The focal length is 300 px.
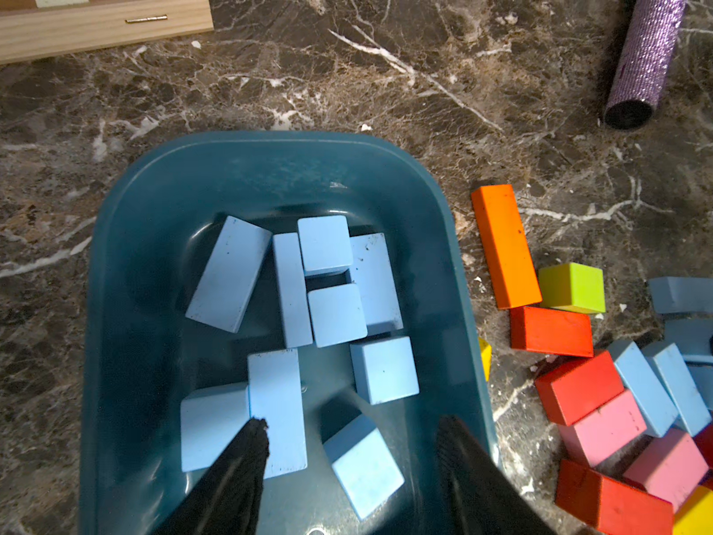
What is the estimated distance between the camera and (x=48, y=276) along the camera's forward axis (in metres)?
0.165

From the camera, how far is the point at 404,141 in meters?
0.242

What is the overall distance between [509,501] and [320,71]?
26.4 centimetres

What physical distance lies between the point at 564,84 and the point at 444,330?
29.3 cm

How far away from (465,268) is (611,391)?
0.134 meters

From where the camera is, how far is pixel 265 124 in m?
0.215

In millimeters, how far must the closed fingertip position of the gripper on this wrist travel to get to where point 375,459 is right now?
81

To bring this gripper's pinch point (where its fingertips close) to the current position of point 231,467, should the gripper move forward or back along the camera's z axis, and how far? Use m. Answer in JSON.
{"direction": "back", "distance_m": 0.025}

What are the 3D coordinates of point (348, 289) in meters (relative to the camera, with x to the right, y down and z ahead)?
(-0.005, 0.011, 0.173)

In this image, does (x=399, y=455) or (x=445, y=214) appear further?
(x=399, y=455)

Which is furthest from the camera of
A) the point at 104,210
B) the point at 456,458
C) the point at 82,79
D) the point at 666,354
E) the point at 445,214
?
the point at 666,354

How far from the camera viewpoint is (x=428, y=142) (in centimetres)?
24.8

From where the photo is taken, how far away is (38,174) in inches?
6.77

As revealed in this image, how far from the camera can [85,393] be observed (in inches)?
4.21

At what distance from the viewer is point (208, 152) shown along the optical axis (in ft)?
0.458

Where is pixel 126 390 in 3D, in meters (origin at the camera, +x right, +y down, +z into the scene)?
(-0.098, 0.049, 0.126)

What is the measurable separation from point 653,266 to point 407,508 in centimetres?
29.5

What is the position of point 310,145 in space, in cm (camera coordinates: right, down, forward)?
(-2.4, -5.8, 15.1)

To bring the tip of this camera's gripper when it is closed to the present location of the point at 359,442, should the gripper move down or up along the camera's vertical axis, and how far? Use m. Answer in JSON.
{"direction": "down", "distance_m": 0.038}

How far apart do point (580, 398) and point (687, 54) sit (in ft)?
1.412

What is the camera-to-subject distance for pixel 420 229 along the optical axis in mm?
177

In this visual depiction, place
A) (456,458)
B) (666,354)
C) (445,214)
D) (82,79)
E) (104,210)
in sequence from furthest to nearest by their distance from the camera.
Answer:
(666,354)
(82,79)
(445,214)
(104,210)
(456,458)

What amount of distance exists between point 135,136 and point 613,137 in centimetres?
42.2

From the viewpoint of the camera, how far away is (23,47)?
6.78 inches

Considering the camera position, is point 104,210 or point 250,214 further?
point 250,214

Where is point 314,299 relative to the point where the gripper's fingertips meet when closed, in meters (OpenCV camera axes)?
(-0.021, -0.032, 0.071)

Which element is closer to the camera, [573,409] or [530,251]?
[573,409]
